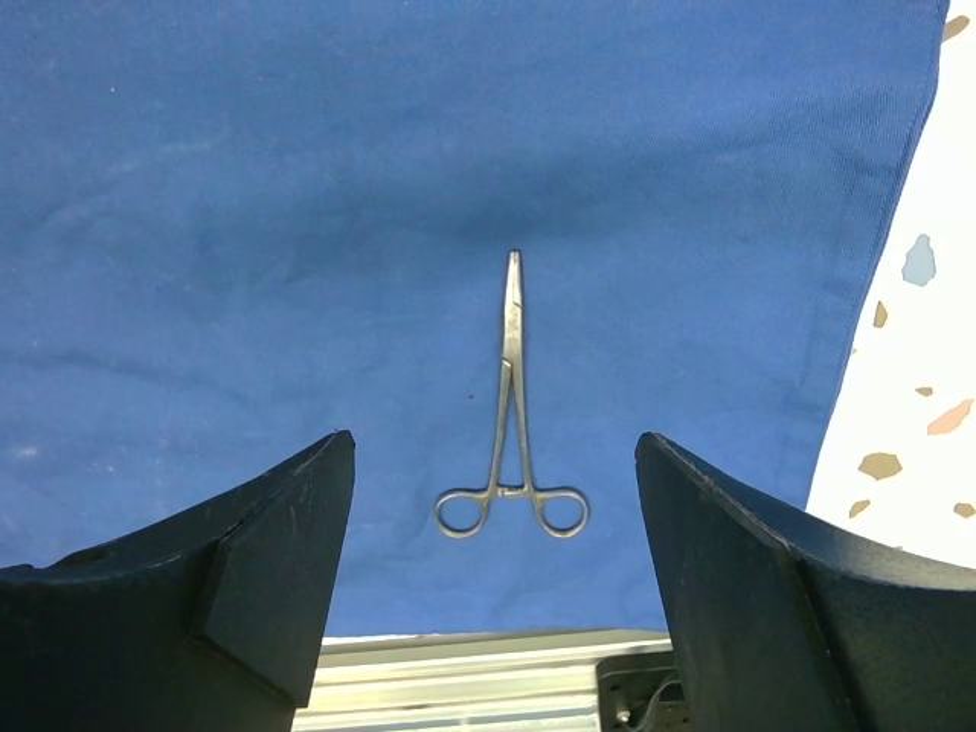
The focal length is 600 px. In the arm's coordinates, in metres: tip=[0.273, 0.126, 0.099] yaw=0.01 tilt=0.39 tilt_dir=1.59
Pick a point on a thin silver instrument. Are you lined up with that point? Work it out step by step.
Thin silver instrument: at (513, 380)
Going straight down, the gripper lands at: (497, 317)
Error right in the image ≈ 0.006 m
Error up in the image ≈ -0.027 m
Image right, in the arm's axes = (cos(yaw), sin(yaw)) = (cos(0.01), sin(0.01)) = (1.000, 0.010)
Image up, in the arm's axes = (-sin(yaw), cos(yaw)) = (-0.010, 1.000)
Move = error right * image right + error up * image up = 0.006 * (1.000, 0.010) + (-0.027) * (-0.010, 1.000) = (0.006, -0.027) m
Goal = tip + move = (0.273, 0.126) + (0.006, -0.027) = (0.279, 0.099) m
Length of the move = sqrt(0.006^2 + (-0.027)^2) = 0.028 m
Lined up (within 0.02 m)? 0.028 >= 0.02, so no
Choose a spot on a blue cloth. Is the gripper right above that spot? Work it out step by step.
Blue cloth: at (269, 202)
Going straight down, the gripper lands at: (497, 317)
Error right in the image ≈ -0.076 m
Error up in the image ≈ 0.045 m
Image right, in the arm's axes = (cos(yaw), sin(yaw)) = (cos(0.01), sin(0.01)) = (1.000, 0.010)
Image up, in the arm's axes = (-sin(yaw), cos(yaw)) = (-0.010, 1.000)
Move = error right * image right + error up * image up = -0.076 * (1.000, 0.010) + 0.045 * (-0.010, 1.000) = (-0.076, 0.044) m
Goal = tip + move = (0.273, 0.126) + (-0.076, 0.044) = (0.197, 0.170) m
Length of the move = sqrt((-0.076)^2 + 0.044^2) = 0.088 m
Lined up (within 0.02 m)? 0.088 >= 0.02, so no
